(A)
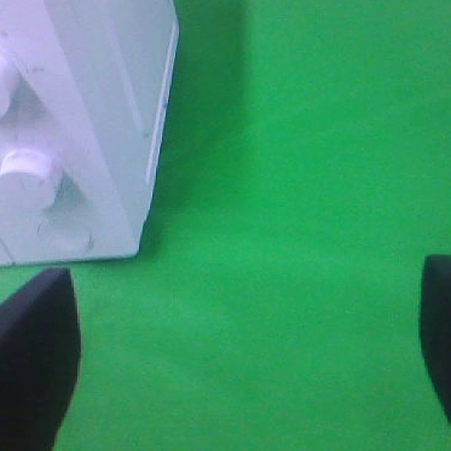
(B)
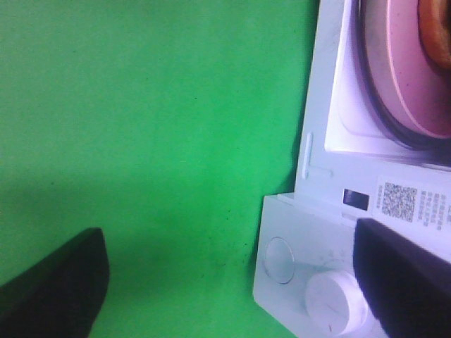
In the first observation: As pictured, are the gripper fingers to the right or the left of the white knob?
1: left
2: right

2

